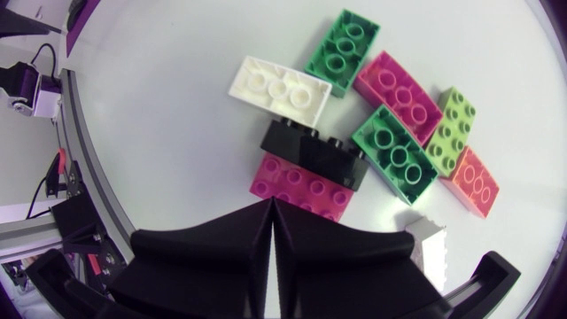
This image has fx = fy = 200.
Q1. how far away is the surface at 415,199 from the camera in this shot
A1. 10.5 cm.

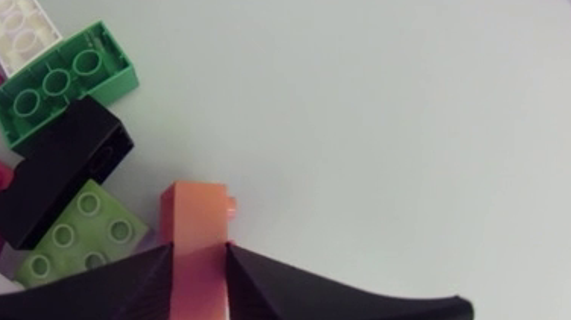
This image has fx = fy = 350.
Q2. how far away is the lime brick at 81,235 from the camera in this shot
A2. 10.9 cm.

